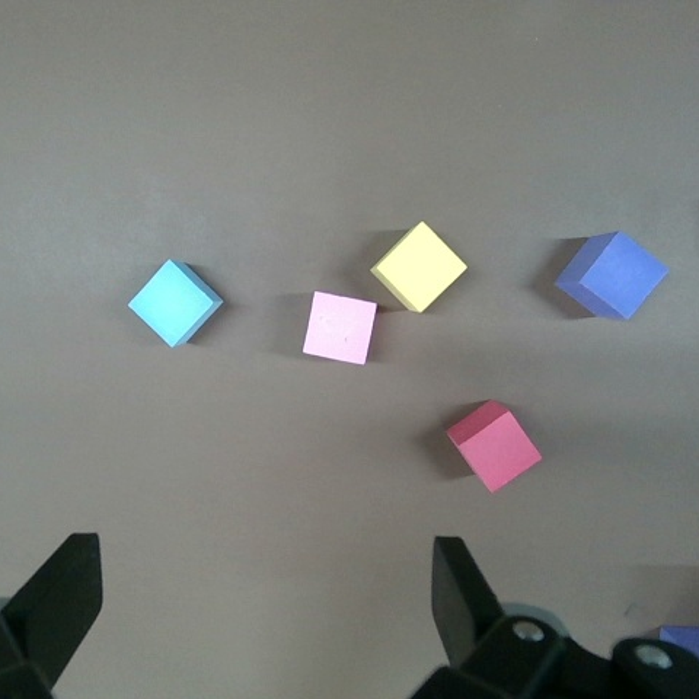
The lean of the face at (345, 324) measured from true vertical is 89°.
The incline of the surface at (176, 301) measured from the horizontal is 1°.
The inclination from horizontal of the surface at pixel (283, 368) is 0°.
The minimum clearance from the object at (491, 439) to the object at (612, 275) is 0.13 m.
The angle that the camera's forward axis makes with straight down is 7°.
